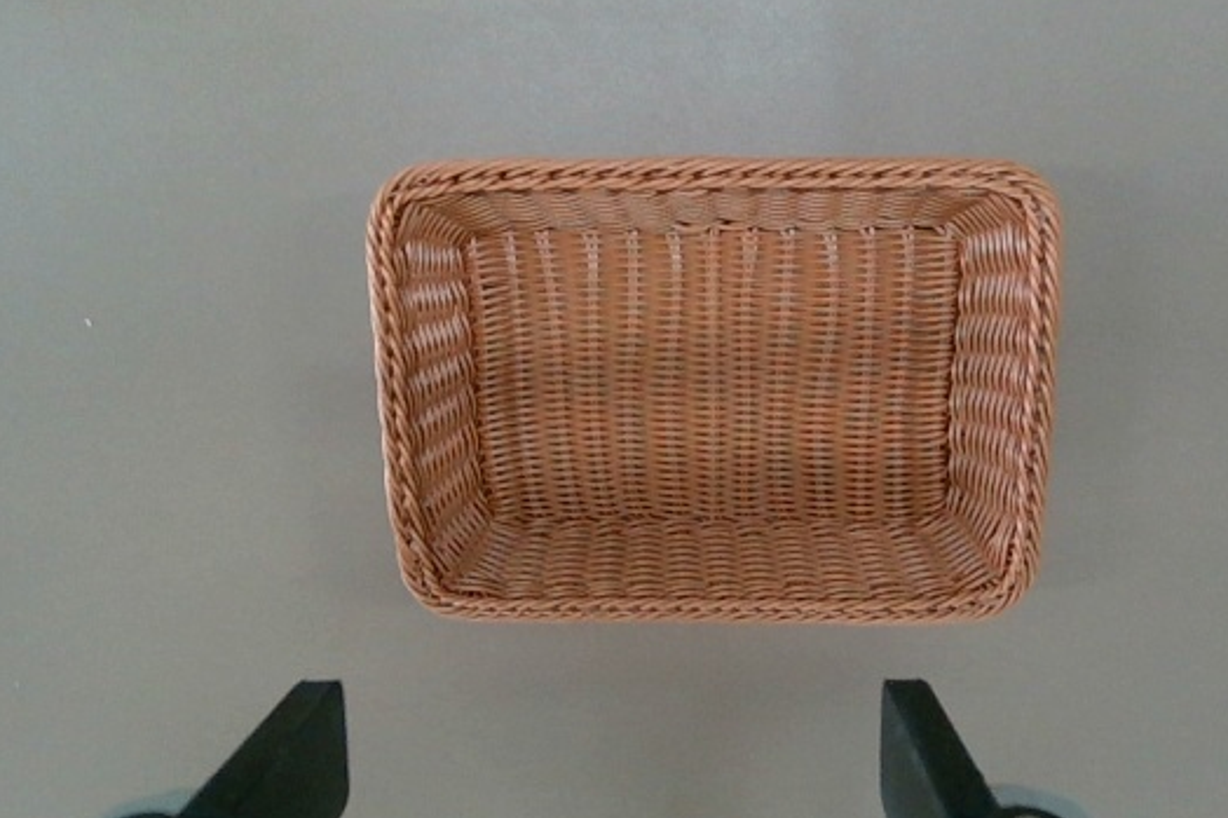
the depth at the brown basket, in centimeters? Digits only. 43.9
Looking at this picture, how long is the brown basket, in centimeters? Digits only. 34.0
I need the width of the brown basket. Give it in centimeters. Digits only. 23.6
